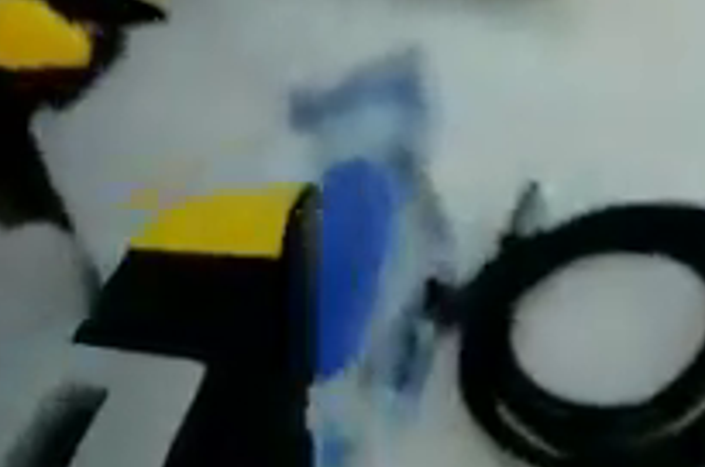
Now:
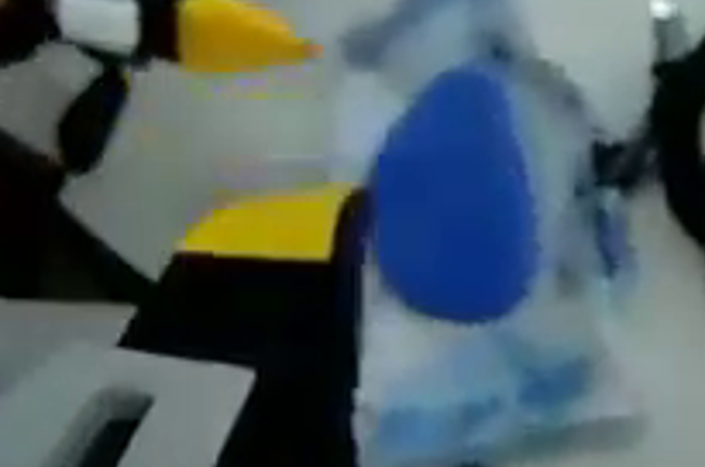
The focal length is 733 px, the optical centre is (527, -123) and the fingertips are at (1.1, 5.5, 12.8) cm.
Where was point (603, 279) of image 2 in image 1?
[390, 390]
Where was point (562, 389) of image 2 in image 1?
[332, 460]
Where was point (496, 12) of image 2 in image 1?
[416, 126]
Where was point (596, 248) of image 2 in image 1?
[396, 364]
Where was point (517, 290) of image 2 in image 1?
[326, 366]
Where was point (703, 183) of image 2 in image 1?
[496, 354]
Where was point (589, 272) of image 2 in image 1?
[382, 379]
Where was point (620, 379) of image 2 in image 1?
out of view
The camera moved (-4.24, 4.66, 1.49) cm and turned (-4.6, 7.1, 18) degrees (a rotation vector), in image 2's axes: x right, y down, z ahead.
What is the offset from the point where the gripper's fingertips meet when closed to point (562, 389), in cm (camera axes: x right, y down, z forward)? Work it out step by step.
In image 1: (332, 460)
Lens distortion: too large to triangulate
Depth by eye ≈ 17.5 cm
Right of the camera ≈ 1.0 cm
Down from the camera ≈ 15.0 cm
Offset = (right, down, depth) − fingertips = (1.0, 15.0, 17.5) − (1.1, 5.5, 12.8) = (-0.1, 9.5, 4.7) cm
Between the fingers? no
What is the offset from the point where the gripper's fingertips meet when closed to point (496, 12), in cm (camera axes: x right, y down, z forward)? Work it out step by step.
In image 1: (416, 126)
Lens distortion: small
Corrected for the turn = (416, 126) rotated by (4.6, -7.1, -18) degrees = (400, 103)
Parallax in x = 400 − 496 = -96 px
Pixels from centre = 400 − 527 = -127 px
Depth = (focal length × move right − pixels from centre × move ahead) ÷ parallax = (733 × (-4.24) − (-127) × 1.49) ÷ (-96) = (-3107.92 − (-189.23)) ÷ (-96) = -2918.69 ÷ (-96) = 30.4 cm
Right of the camera = (x − centre x) × depth ÷ focal length = (496 − 527) × 30.4 ÷ 733 = -1.3 cm
Down from the camera = (y − centre y) × depth ÷ focal length = (12 − (-123)) × 30.4 ÷ 733 = 5.6 cm
Offset = (right, down, depth) − fingertips = (-1.3, 5.6, 30.4) − (1.1, 5.5, 12.8) = (-2.4, 0.1, 17.6) cm
Between the fingers? no
